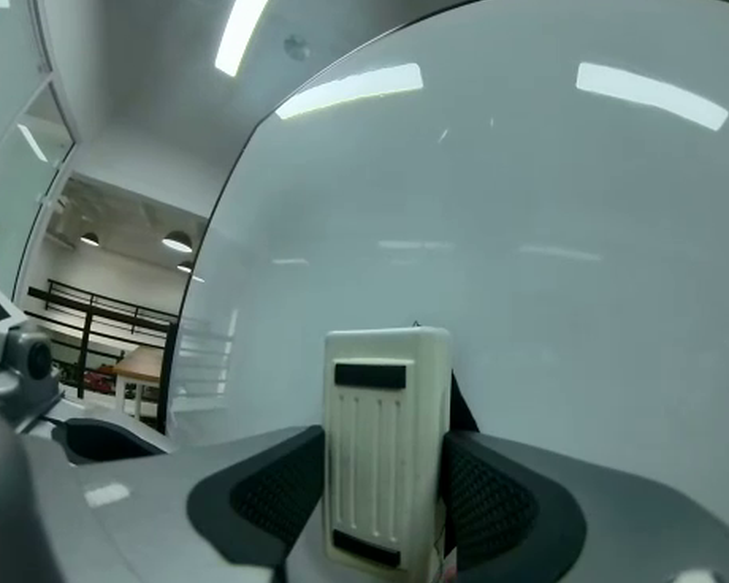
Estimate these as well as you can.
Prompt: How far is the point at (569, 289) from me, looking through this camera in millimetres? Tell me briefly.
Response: 100 millimeters.

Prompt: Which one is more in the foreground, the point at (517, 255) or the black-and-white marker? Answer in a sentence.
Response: I can't spot any black-and-white marker.

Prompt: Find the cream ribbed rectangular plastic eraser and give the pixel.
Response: (385, 420)

